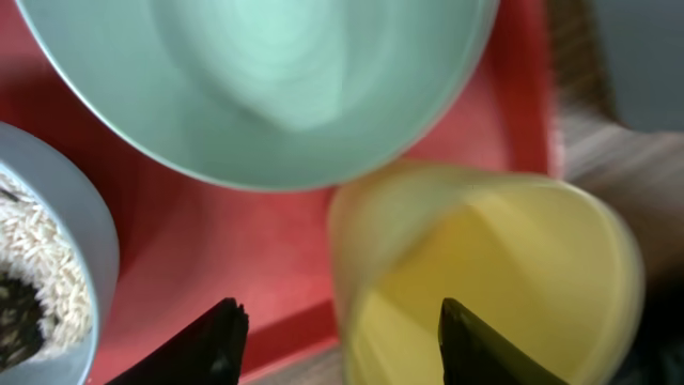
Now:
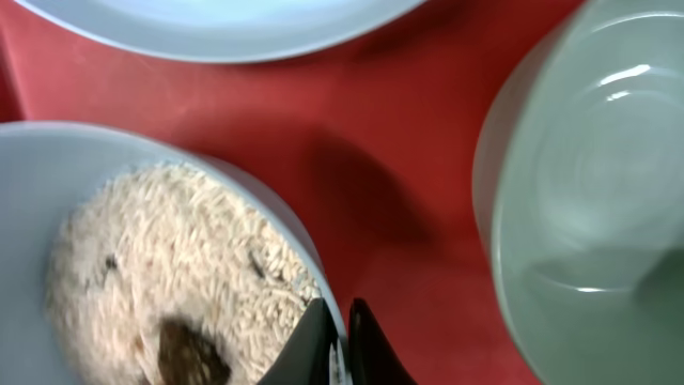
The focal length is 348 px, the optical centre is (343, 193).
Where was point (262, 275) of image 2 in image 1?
[16, 199]
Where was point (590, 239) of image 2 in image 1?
[289, 71]
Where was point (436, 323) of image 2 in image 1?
[204, 191]
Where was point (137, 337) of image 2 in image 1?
out of view
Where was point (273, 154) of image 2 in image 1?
out of view
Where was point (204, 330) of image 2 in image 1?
out of view
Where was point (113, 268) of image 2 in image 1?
out of view
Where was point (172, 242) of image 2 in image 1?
out of view
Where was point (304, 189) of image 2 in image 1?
[17, 107]
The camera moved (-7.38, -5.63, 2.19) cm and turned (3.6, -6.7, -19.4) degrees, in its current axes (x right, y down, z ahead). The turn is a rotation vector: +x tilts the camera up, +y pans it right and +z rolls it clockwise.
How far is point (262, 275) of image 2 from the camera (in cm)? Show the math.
Match in image 1: (16, 199)
Lens distortion: small
Corrected for the turn = (16, 199) rotated by (-3.6, 6.7, 19.4) degrees = (97, 127)
Parallax in x = 97 - 262 = -165 px
Pixels from centre = 97 - 343 = -246 px
Depth = (focal length × move right - pixels from centre × move ahead) / parallax = (348 × (-7.38) - (-246) × 2.19) / (-165) = (-2568.24 - (-538.74)) / (-165) = -2029.5 / (-165) = 12.3 cm
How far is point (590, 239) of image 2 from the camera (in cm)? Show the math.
Match in image 1: (289, 71)
Lens distortion: small
Corrected for the turn = (289, 71) rotated by (-3.6, 6.7, 19.4) degrees = (369, 91)
Parallax in x = 369 - 590 = -221 px
Pixels from centre = 369 - 343 = 26 px
Depth = (focal length × move right - pixels from centre × move ahead) / parallax = (348 × (-7.38) - 26 × 2.19) / (-221) = (-2568.24 - 56.94) / (-221) = -2625.18 / (-221) = 11.9 cm
